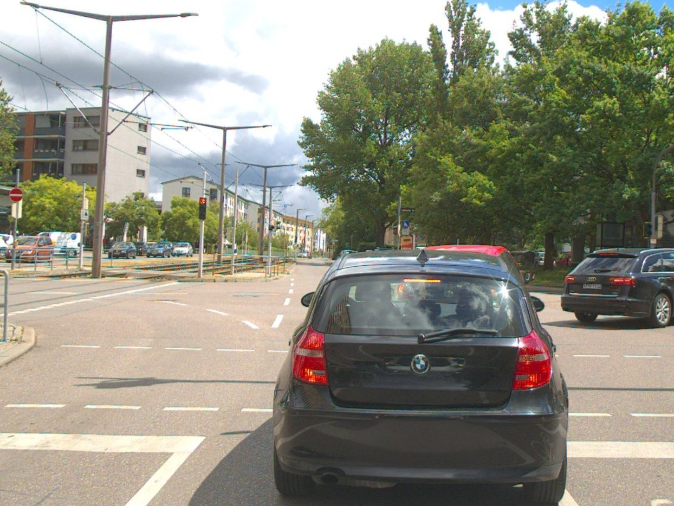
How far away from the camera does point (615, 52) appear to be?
39.9 metres

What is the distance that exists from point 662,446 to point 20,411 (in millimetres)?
5293

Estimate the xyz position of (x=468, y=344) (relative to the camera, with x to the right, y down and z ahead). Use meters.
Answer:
(0.67, 0.44, 4.44)

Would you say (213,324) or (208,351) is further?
(213,324)

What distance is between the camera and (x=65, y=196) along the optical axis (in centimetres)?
7225

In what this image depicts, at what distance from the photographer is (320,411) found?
462cm

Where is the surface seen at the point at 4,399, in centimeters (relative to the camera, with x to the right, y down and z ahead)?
(-305, 128, 826)

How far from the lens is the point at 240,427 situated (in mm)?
7211

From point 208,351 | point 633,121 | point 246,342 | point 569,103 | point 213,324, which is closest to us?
point 208,351

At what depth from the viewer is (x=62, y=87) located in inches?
1343

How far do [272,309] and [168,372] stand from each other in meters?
9.89

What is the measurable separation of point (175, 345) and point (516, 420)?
8436 mm

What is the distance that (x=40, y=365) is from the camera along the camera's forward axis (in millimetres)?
10246

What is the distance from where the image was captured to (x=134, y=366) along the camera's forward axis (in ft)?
33.4

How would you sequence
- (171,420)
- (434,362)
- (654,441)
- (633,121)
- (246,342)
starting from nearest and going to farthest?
1. (434,362)
2. (654,441)
3. (171,420)
4. (246,342)
5. (633,121)

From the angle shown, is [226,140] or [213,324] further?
[226,140]

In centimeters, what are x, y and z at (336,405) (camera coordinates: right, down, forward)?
(0, 78, 475)

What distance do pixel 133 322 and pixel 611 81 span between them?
27.9 m

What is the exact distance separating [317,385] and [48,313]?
14.1m

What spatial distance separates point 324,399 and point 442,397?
2.08ft

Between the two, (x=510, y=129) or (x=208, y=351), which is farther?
(x=510, y=129)

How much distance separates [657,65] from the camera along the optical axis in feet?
135

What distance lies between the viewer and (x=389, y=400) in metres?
4.47
